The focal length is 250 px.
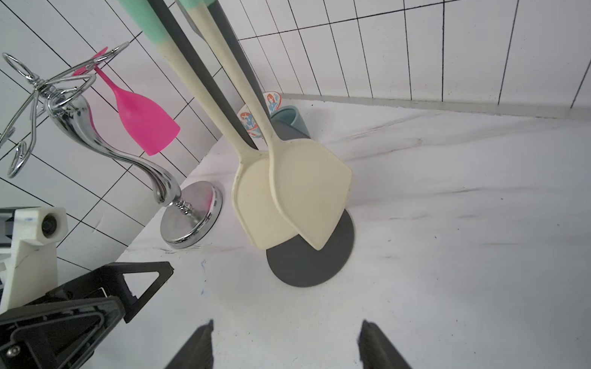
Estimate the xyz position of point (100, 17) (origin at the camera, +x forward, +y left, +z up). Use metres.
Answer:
(0.493, 0.386, 0.308)

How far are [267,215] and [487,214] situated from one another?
0.257 metres

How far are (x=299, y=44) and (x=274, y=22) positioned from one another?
0.070 metres

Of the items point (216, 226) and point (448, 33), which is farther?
point (216, 226)

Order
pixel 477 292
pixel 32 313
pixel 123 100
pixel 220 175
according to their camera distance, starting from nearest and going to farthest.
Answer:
pixel 32 313
pixel 477 292
pixel 123 100
pixel 220 175

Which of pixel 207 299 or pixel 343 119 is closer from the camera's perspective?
pixel 207 299

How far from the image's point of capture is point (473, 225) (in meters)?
0.302

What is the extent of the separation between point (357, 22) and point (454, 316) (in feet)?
1.406

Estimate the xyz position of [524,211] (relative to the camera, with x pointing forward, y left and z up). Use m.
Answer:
(0.291, -0.253, -0.028)

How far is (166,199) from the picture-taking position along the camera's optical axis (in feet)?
1.556

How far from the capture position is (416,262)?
0.994 ft

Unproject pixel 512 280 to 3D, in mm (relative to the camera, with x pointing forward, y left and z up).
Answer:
(258, -216, -90)

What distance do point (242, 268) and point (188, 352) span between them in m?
0.341

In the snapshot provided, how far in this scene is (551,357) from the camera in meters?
0.218

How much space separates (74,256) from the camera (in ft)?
1.802

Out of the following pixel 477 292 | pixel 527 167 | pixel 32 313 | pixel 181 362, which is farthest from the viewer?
pixel 527 167

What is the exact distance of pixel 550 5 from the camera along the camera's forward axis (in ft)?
0.985

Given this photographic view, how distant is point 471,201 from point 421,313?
0.143 metres

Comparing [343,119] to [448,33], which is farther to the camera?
[343,119]

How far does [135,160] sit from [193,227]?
14.8 cm

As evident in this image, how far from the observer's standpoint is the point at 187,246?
484 millimetres

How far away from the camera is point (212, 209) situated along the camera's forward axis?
1.619 ft

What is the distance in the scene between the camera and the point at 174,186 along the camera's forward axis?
475mm
